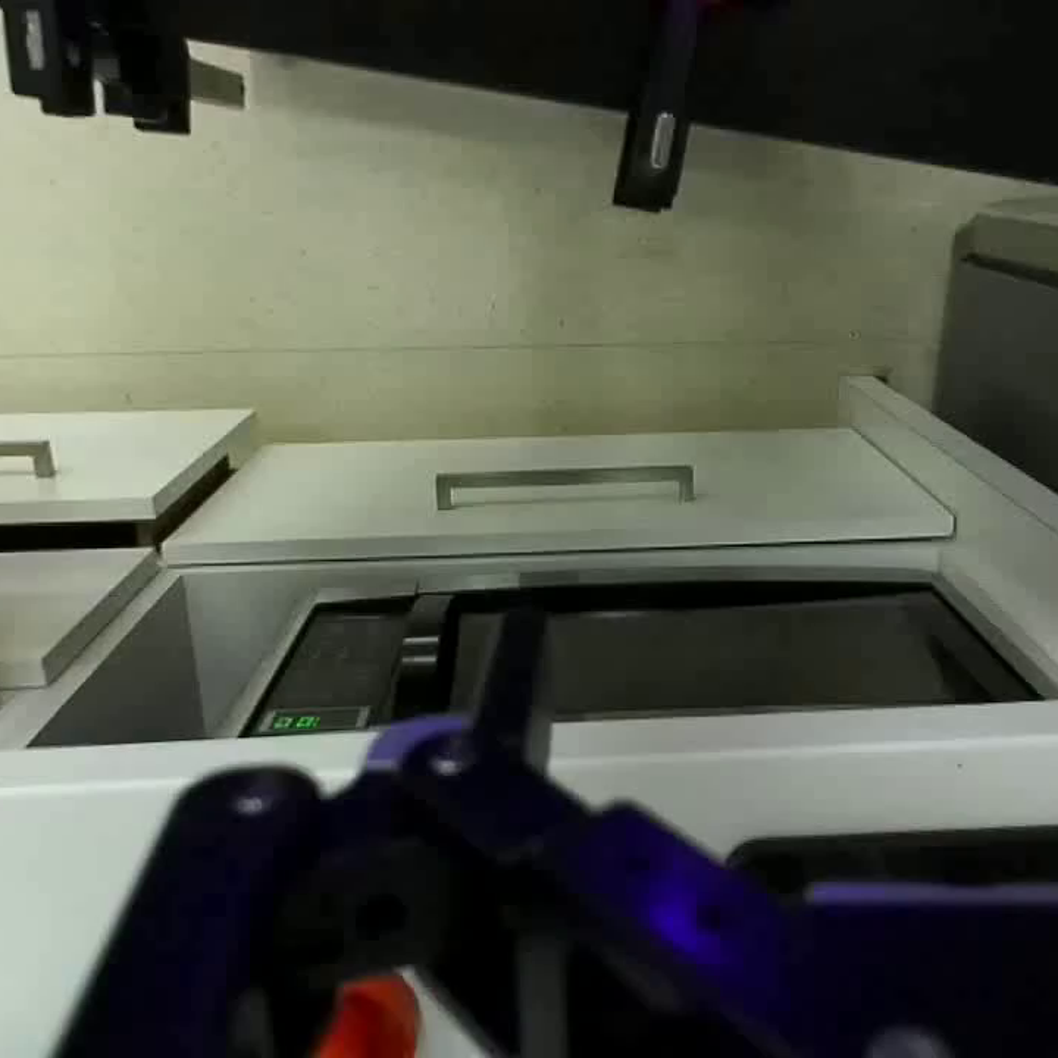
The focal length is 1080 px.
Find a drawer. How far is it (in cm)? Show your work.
Location: (779, 487)
Edges: (203, 505), (914, 482)
Size in pixels = √((914 − 203)² + (505 − 482)²) = 711 px
Physical size ≈ 67.3 cm
Depth = focal length × physical size / size in pixels = 1080 × 67.3 / 711 = 102.2 cm
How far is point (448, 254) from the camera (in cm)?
123.3
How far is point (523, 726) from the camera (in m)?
0.13
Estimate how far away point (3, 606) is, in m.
0.77
